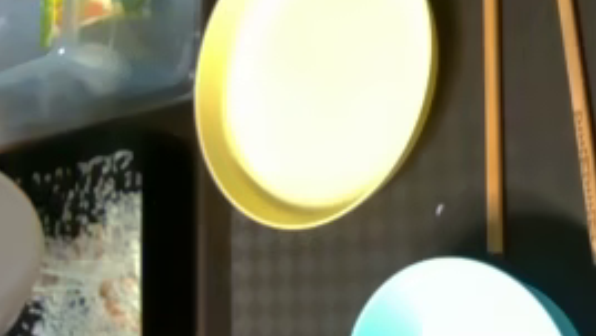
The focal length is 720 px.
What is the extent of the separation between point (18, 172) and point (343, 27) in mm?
351

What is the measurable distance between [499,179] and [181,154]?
24.2 centimetres

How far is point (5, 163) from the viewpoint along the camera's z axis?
2.132 feet

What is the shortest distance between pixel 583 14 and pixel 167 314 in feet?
1.041

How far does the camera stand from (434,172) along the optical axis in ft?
1.241

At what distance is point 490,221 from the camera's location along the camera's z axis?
348 millimetres

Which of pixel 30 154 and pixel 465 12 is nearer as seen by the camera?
pixel 465 12

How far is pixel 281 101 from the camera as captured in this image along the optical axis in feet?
1.520

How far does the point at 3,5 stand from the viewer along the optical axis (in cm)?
70.1

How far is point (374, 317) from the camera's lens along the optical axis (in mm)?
344

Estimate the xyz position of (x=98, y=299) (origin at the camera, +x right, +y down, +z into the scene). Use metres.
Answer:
(-0.142, 0.097, 0.575)

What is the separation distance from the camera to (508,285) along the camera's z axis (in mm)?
303

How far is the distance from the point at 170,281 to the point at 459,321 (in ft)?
0.700

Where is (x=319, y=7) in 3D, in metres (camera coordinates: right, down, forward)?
(0.014, -0.098, 0.448)

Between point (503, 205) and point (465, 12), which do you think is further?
point (465, 12)

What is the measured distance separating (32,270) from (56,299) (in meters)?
0.195

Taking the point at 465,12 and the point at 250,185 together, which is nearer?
the point at 465,12

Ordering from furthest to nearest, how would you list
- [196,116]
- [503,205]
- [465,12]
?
[196,116] > [465,12] > [503,205]

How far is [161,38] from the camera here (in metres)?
0.516

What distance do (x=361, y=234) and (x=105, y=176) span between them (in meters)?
0.252

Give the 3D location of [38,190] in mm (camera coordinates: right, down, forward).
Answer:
(-207, 18, 649)

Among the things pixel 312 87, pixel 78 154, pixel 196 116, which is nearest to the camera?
pixel 312 87

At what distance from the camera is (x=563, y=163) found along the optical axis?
32.6 centimetres
